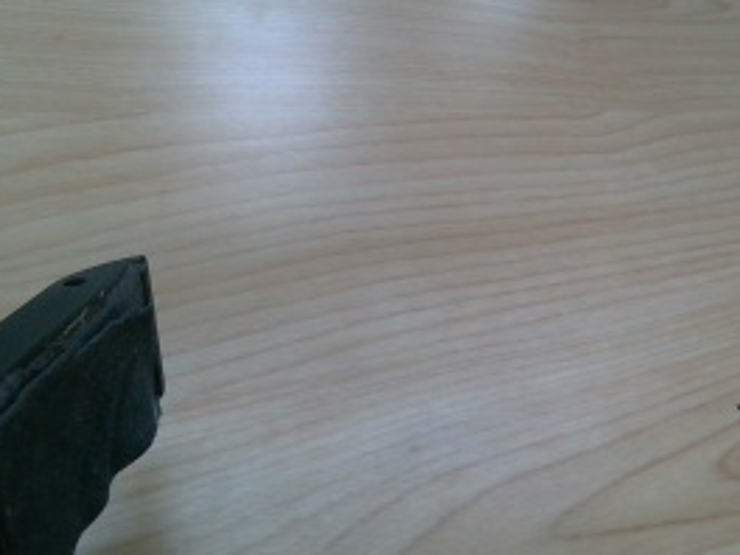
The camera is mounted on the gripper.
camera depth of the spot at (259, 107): 18 centimeters
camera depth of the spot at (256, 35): 20 centimeters
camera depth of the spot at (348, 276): 15 centimeters
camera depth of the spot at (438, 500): 12 centimeters
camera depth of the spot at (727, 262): 19 centimeters
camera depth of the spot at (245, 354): 13 centimeters
